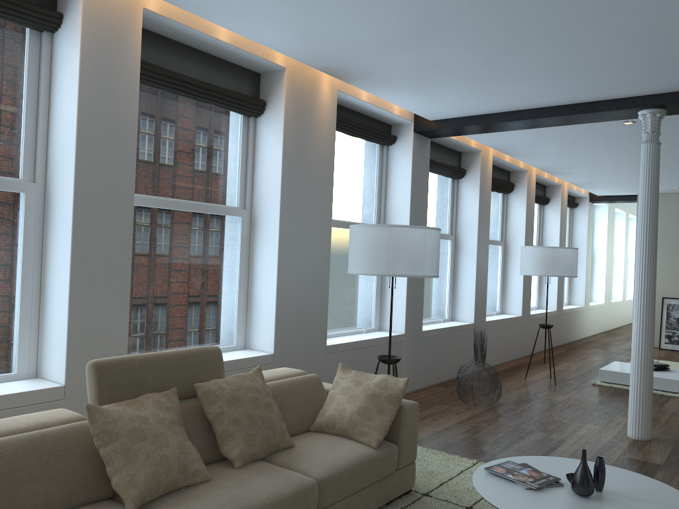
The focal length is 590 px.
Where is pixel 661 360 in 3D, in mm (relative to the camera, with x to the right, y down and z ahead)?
(5370, 1764, 9808)

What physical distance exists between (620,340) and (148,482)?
11.8 metres

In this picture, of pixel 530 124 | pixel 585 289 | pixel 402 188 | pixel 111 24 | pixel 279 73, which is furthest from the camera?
pixel 585 289

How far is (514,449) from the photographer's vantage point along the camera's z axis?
4728 millimetres

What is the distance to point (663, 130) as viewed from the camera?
6.35m

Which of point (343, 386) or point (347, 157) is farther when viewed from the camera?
point (347, 157)

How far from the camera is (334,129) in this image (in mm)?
5322

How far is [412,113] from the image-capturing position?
21.1 feet

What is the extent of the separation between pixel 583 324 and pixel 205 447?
36.4 feet

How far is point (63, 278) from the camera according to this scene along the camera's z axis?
134 inches

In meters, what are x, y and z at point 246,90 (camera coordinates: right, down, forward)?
(-0.76, -1.35, 4.83)

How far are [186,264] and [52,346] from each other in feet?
3.98

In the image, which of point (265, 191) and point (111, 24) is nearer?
point (111, 24)

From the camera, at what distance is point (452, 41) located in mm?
4044

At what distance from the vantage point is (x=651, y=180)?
5155 mm

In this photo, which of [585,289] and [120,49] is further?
[585,289]

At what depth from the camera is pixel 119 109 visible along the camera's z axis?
3593mm

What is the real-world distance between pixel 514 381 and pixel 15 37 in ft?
21.2

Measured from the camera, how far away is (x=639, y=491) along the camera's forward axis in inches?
112

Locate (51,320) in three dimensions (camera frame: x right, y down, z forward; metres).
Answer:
(-1.71, 0.39, 3.49)

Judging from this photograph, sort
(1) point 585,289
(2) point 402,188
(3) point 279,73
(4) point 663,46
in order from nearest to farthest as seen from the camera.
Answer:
(4) point 663,46 → (3) point 279,73 → (2) point 402,188 → (1) point 585,289

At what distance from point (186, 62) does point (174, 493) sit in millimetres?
3044

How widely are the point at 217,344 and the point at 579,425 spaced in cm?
345
